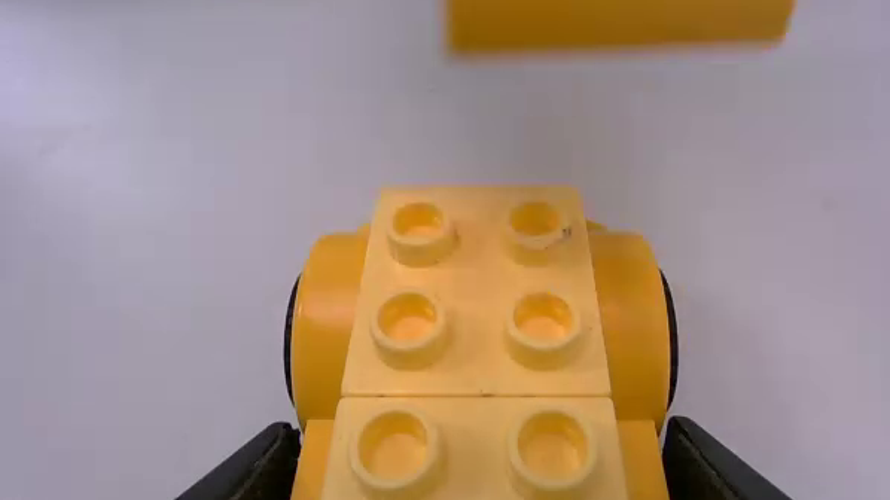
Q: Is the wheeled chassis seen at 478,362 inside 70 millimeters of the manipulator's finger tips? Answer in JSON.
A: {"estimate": true}
